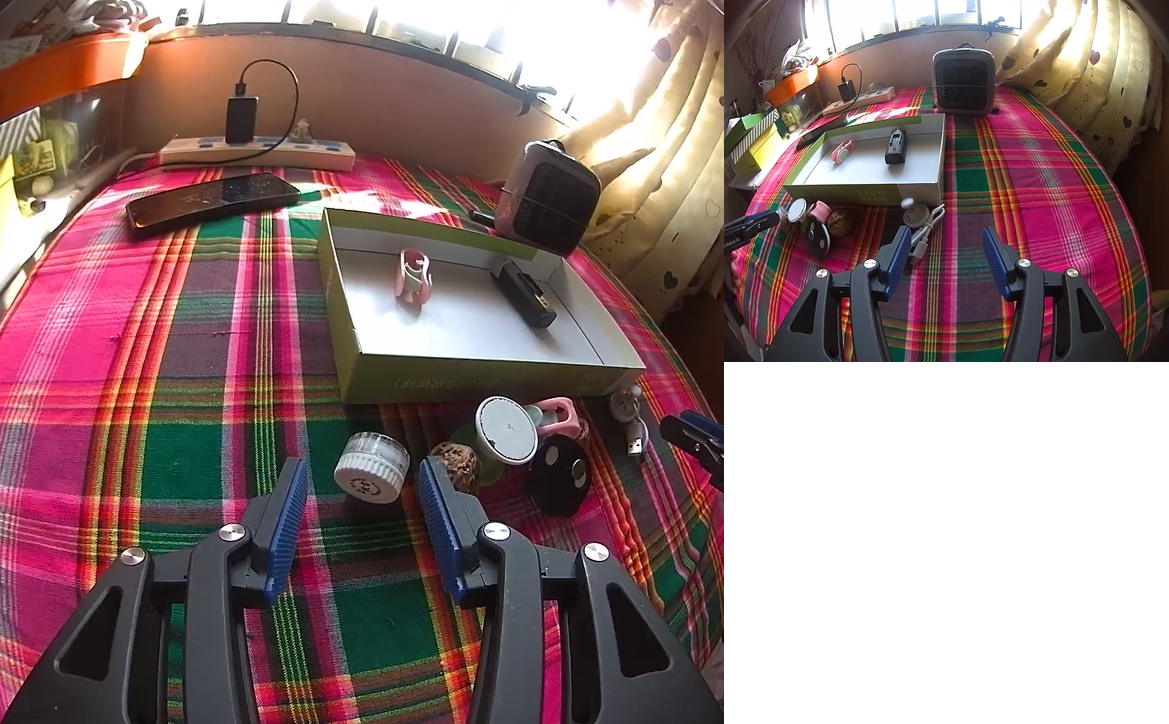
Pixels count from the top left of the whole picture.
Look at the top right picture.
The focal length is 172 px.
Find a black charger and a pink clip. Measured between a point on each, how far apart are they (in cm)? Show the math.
Black charger: pixel (895, 145), depth ≈ 22.4 cm
Pink clip: pixel (843, 151), depth ≈ 24.2 cm
Gap in the image plane ≈ 10.0 cm
Depth gap = 24.2 - 22.4 = 1.8 cm
Distance = √(gap in the image plane² + depth gap²) = √(10.0² + 1.8²) = 10.2 cm
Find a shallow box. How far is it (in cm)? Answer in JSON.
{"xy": [918, 190], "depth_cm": 15.9}
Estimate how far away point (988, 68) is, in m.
0.232
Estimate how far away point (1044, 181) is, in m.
0.191
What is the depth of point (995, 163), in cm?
21.6
